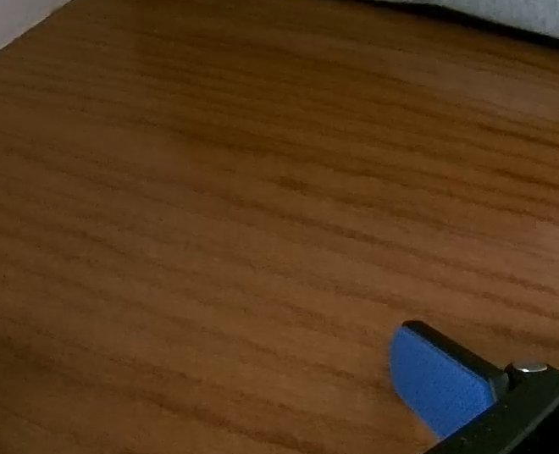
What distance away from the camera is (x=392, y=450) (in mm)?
139

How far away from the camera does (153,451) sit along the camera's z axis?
13.3cm

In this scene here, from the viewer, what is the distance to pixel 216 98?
0.239 meters

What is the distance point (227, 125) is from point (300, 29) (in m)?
0.089

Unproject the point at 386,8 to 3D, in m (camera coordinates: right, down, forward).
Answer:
(0.057, -0.110, 0.317)

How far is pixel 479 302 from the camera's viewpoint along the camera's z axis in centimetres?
17.6

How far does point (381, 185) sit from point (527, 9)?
0.154m

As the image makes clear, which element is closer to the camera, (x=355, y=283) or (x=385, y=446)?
(x=385, y=446)

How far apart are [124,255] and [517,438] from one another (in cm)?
12.2

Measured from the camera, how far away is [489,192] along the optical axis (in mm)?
213

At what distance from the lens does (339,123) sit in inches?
9.18

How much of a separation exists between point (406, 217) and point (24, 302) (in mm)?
115

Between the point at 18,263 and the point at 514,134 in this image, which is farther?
the point at 514,134

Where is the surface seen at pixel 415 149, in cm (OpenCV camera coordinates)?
(4.9, -2.7, 22.6)

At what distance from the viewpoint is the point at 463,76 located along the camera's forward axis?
0.270 m

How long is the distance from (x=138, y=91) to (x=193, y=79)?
0.023m

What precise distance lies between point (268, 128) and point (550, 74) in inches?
5.90

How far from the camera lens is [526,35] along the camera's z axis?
0.314m

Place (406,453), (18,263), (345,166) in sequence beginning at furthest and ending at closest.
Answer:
(345,166) > (18,263) > (406,453)

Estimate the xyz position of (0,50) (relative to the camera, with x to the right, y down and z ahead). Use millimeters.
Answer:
(-119, -77, 255)

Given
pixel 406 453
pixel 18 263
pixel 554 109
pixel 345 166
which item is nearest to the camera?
pixel 406 453

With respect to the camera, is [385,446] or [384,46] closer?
[385,446]

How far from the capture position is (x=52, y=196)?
190 mm
